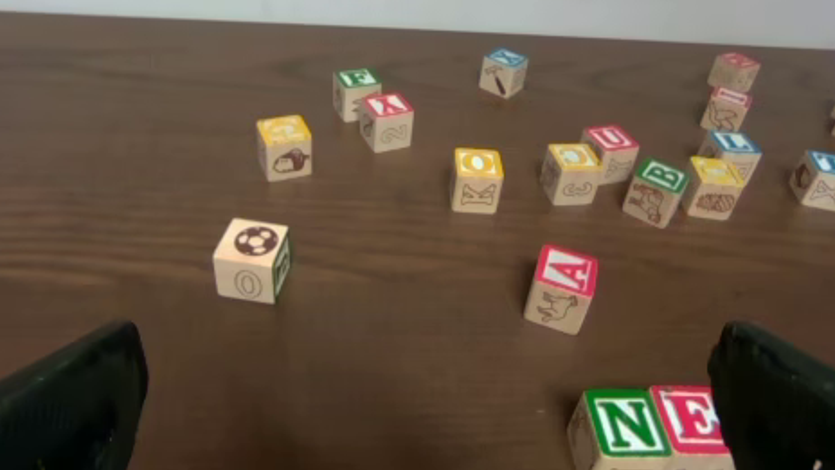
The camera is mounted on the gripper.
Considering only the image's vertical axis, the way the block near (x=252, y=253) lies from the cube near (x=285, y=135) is down.
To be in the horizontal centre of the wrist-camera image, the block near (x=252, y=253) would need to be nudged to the right.
